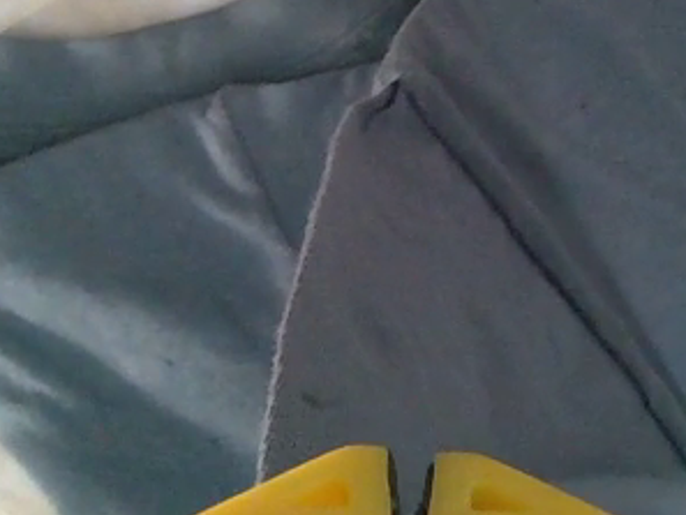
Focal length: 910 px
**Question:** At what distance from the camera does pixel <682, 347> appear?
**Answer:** It's 28.8 cm away.

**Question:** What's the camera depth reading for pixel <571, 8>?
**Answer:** It's roughly 27.2 cm from the lens.

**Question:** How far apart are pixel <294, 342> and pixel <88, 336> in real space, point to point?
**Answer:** Just about 5.6 cm.

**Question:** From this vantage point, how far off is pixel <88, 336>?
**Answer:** Somewhere near 25.7 cm.

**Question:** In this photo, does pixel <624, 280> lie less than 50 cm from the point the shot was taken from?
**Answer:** yep

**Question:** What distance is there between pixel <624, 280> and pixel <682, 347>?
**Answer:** They're about 3.0 cm apart.

